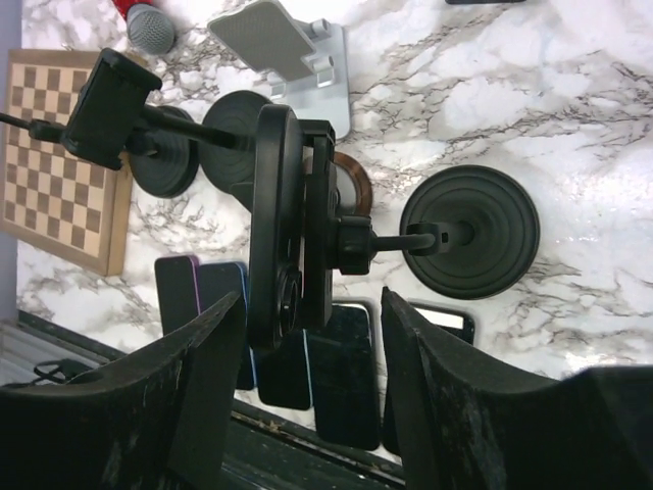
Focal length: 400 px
From the jaws, the phone near <274, 218> is off to the left as seen in the photo.
Relative to the clamp near <323, 214>, the phone near <274, 218> is, in the camera's directions, 17 mm to the left, 4 mm down and 35 mm back.
